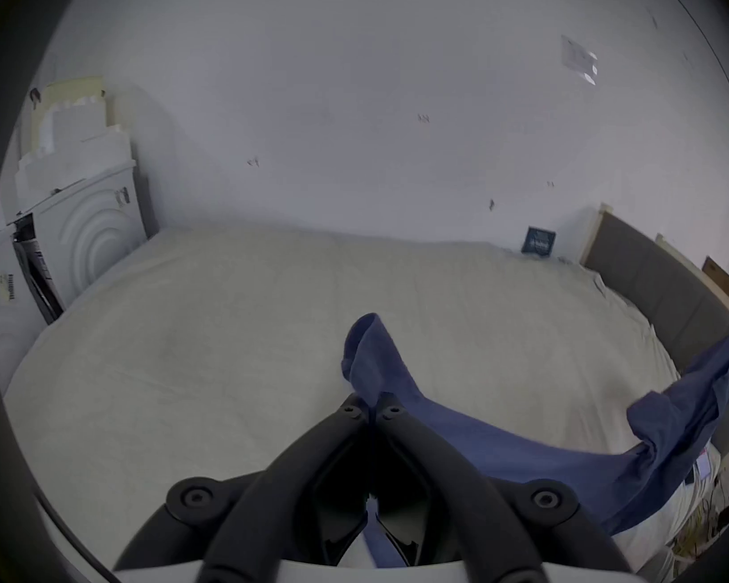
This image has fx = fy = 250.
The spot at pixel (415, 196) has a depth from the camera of 929mm.
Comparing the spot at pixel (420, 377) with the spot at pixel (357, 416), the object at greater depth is the spot at pixel (420, 377).
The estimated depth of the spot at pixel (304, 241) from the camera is 876mm.
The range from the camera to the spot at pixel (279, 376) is 415mm.
